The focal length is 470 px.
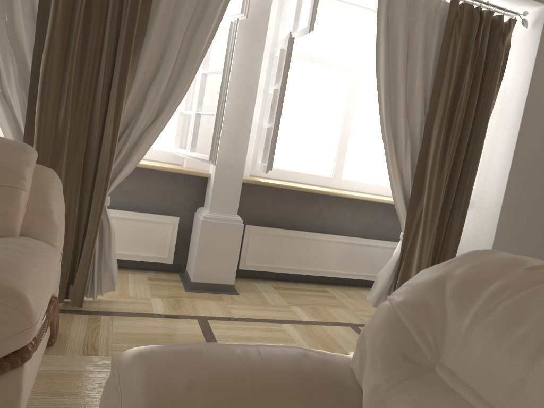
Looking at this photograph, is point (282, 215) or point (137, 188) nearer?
point (137, 188)

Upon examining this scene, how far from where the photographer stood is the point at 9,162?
1.87m

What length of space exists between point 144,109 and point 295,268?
179 centimetres

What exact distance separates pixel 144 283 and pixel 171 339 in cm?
88

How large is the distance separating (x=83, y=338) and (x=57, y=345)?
0.44 ft

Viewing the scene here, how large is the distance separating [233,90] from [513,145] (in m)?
1.98

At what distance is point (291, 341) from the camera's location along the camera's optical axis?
2657 millimetres

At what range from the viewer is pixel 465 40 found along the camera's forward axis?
3.14m

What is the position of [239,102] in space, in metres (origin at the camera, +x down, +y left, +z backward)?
(-0.68, 0.22, -3.17)

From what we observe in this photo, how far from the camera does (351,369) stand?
45.9 inches

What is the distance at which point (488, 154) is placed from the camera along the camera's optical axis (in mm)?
3494

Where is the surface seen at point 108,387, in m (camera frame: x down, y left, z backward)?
(0.42, 0.38, -1.09)

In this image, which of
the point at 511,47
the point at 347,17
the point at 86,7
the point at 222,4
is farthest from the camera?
the point at 347,17

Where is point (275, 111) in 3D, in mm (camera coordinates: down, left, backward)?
(-604, -26, -3068)

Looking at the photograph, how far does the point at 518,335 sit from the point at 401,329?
10.0 inches

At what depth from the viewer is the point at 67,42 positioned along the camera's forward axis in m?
2.42

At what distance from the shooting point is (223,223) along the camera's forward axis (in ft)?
10.6

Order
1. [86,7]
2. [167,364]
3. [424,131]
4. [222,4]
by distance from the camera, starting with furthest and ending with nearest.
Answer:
[424,131]
[222,4]
[86,7]
[167,364]

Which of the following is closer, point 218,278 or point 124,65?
point 124,65

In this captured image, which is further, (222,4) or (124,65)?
(222,4)

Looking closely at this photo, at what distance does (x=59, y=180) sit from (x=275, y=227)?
6.32 ft

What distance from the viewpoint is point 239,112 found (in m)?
3.18

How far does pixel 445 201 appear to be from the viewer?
3345 millimetres
